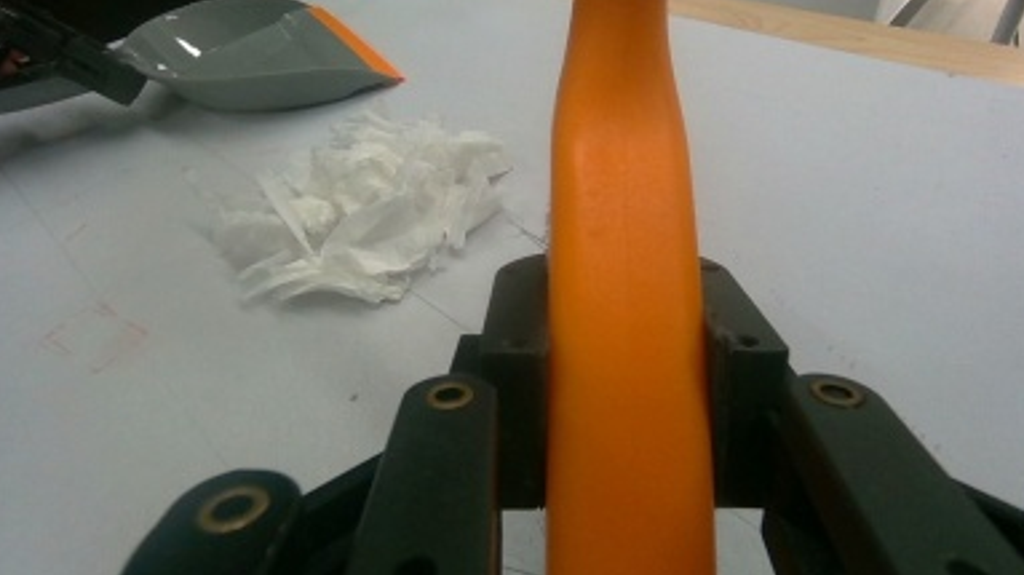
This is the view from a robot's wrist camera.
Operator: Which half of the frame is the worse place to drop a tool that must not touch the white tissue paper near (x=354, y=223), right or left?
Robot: Left.
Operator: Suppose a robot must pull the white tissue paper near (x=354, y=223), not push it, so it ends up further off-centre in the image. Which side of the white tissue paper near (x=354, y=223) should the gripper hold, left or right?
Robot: Left.
